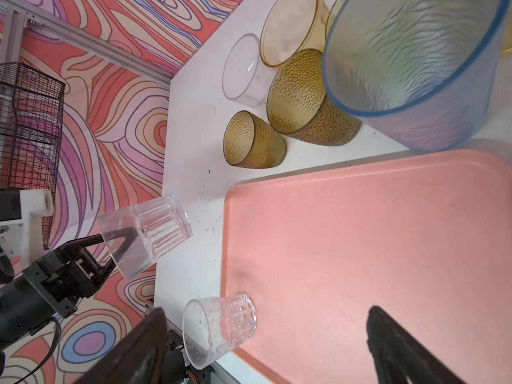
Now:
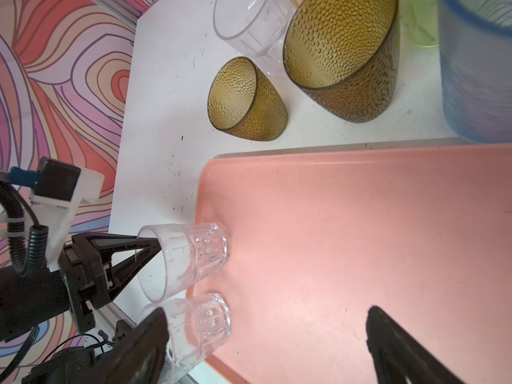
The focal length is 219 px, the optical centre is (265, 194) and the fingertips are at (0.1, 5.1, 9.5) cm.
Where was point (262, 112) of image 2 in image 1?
[262, 148]
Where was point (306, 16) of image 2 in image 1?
[280, 81]
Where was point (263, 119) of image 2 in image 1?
[263, 153]
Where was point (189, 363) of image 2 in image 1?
[223, 349]
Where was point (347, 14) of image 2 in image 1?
[311, 73]
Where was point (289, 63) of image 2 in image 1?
[272, 115]
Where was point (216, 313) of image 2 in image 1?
[244, 310]
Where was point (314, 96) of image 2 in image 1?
[292, 136]
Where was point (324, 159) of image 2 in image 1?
[315, 178]
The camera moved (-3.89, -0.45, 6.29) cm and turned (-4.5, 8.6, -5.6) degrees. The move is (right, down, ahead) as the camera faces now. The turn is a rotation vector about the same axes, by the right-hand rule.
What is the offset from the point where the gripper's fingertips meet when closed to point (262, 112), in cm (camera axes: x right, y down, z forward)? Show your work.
Match in image 1: (262, 148)
Lens distortion: small
Corrected for the turn = (262, 148) rotated by (4.5, -8.6, 5.6) degrees = (234, 127)
Shift in x = 234 − 262 = -28 px
Pixels from centre = 234 − 265 = -31 px
Depth = (focal length × move right − pixels from centre × move ahead) ÷ shift = (219 × (-3.89) − (-31) × 6.29) ÷ (-28) = (-851.91 − (-194.99)) ÷ (-28) = -656.92 ÷ (-28) = 23.5 cm
Right of the camera ≈ -0.3 cm
Down from the camera ≈ -8.2 cm
Offset = (right, down, depth) − fingertips = (-0.3, -8.2, 23.5) − (0.1, 5.1, 9.5) = (-0.4, -13.3, 14.0) cm
Between the fingers? no
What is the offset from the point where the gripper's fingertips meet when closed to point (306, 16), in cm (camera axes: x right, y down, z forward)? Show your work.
Match in image 1: (280, 81)
Lens distortion: small
Corrected for the turn = (280, 81) rotated by (4.5, -8.6, 5.6) degrees = (259, 59)
Shift in x = 259 − 306 = -47 px
Pixels from centre = 259 − 265 = -6 px
Depth = (focal length × move right − pixels from centre × move ahead) ÷ shift = (219 × (-3.89) − (-6) × 6.29) ÷ (-47) = (-851.91 − (-37.74)) ÷ (-47) = -814.17 ÷ (-47) = 17.3 cm
Right of the camera ≈ 3.3 cm
Down from the camera ≈ -13.1 cm
Offset = (right, down, depth) − fingertips = (3.3, -13.1, 17.3) − (0.1, 5.1, 9.5) = (3.2, -18.2, 7.8) cm
Between the fingers? no
